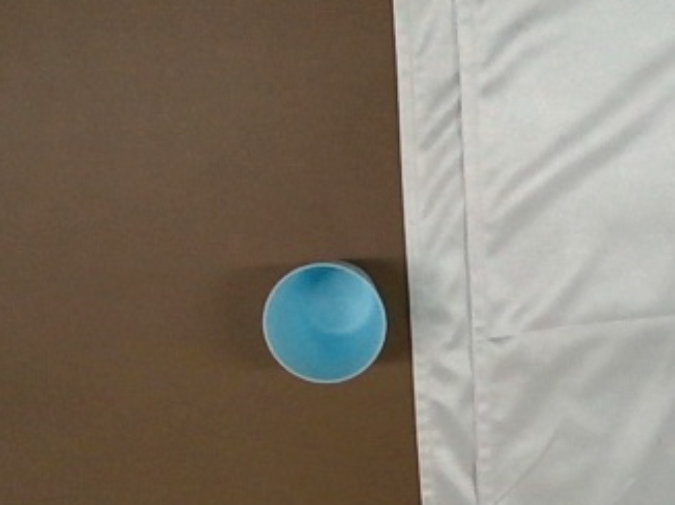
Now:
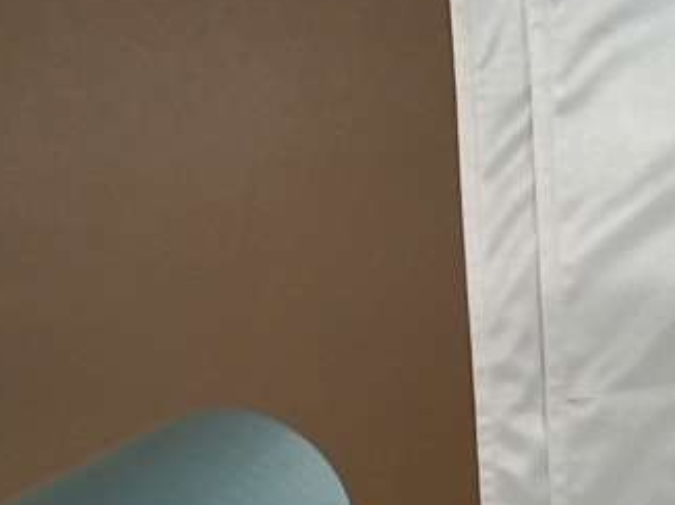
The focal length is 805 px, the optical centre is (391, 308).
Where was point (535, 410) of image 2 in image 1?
[462, 348]
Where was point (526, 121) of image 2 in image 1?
[456, 101]
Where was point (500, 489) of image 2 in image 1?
[432, 418]
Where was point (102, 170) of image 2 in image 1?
[85, 137]
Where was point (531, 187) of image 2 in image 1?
[459, 157]
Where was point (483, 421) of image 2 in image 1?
[418, 358]
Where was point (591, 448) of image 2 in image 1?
[509, 380]
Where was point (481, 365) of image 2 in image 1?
[417, 309]
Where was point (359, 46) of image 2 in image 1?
[315, 34]
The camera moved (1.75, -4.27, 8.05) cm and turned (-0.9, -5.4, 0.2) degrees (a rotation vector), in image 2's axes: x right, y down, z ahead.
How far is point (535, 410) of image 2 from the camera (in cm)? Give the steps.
Match in image 1: (462, 348)
Lens distortion: small
With the camera's turn undone = (462, 348) rotated by (0.9, 5.4, -0.2) degrees = (539, 335)
Shift in y = 335 - 410 = -75 px
Pixels from centre = 335 - 308 = 27 px
Depth = (focal length · move down - pixels from centre · move ahead) / shift = (805 · (-4.27) - 27 · 8.05) / (-75) = (-3437.35 - 217.35) / (-75) = -3654.7 / (-75) = 48.7 cm
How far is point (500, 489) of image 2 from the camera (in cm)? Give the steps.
Match in image 1: (432, 418)
Lens distortion: small
With the camera's turn undone = (432, 418) rotated by (0.9, 5.4, -0.2) degrees = (509, 406)
Shift in y = 406 - 489 = -83 px
Pixels from centre = 406 - 308 = 98 px
Depth = (focal length · move down - pixels from centre · move ahead) / shift = (805 · (-4.27) - 98 · 8.05) / (-83) = (-3437.35 - 788.9) / (-83) = -4226.25 / (-83) = 50.9 cm
